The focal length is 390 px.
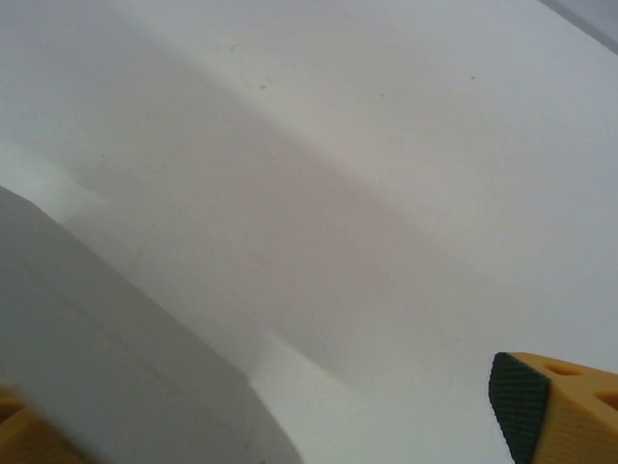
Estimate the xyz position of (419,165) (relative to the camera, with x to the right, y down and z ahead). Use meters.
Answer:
(0.076, -0.046, 0.264)

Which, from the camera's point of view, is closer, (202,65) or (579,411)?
(579,411)

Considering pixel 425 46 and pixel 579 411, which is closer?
pixel 579 411

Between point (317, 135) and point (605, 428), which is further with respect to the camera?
point (317, 135)

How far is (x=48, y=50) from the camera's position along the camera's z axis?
23.6 centimetres

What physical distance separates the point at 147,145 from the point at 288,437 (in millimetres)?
189

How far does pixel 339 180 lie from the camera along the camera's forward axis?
250 mm

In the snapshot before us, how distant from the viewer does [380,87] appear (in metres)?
0.274

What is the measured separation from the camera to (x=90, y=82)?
0.773ft

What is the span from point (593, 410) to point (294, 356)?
171 mm

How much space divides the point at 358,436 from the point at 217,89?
23.0cm

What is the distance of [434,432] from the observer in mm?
228

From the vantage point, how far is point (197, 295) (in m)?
0.218

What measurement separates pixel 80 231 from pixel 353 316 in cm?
16.4

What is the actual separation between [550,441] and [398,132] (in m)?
0.223

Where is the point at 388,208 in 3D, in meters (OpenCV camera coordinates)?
(0.052, -0.015, 0.251)

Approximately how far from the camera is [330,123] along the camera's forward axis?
0.849ft

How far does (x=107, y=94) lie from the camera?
0.235 meters

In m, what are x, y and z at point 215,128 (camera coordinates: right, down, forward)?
(-0.059, -0.066, 0.243)

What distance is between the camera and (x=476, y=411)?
0.232m

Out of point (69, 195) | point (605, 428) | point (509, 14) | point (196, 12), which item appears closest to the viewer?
point (605, 428)

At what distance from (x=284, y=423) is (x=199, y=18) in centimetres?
26.4

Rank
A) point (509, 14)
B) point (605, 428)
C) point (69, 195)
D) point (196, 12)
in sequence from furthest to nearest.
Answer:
point (509, 14) > point (196, 12) > point (69, 195) > point (605, 428)
